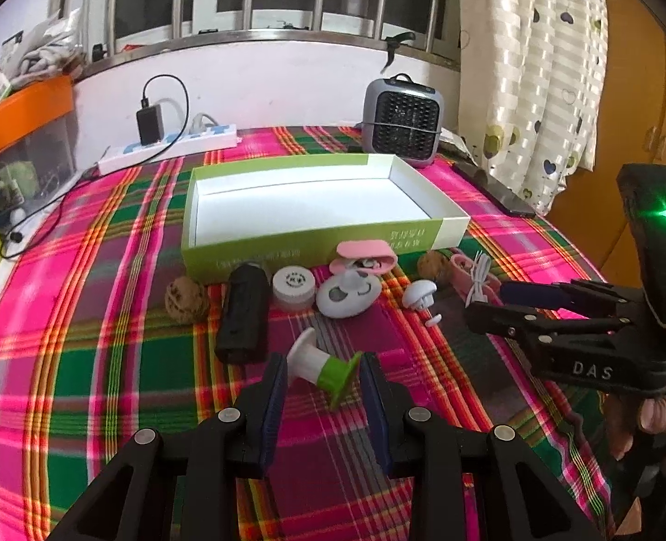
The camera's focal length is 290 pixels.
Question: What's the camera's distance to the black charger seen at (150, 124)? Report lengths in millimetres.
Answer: Around 358 millimetres

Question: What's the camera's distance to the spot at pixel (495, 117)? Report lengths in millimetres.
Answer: Around 428 millimetres

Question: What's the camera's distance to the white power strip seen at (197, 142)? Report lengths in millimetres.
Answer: Around 394 millimetres

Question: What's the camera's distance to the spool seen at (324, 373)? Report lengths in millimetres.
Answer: Around 126 millimetres

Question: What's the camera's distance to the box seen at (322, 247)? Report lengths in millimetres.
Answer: Around 202 millimetres

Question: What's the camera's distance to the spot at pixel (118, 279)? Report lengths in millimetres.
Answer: Around 185 millimetres

